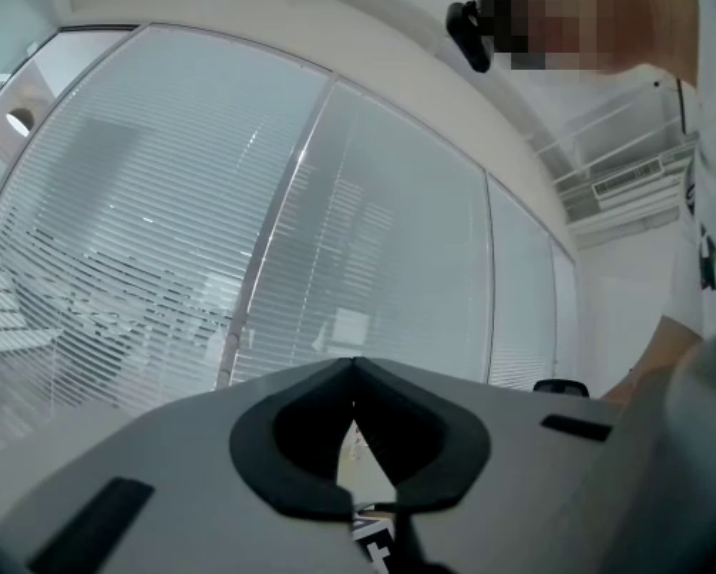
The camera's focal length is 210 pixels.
> What's the range from the camera to pixel (333, 181)?
About 28.5 inches
> What's the camera depth reading for pixel (343, 121)?
About 30.7 inches
> Out of pixel (426, 269) and pixel (185, 147), which is closer in?
Pixel (185, 147)
> What depth does the camera see pixel (350, 153) at?
About 30.5 inches
> Of pixel (171, 329) and pixel (481, 329), which has the smaller depth?
Pixel (171, 329)
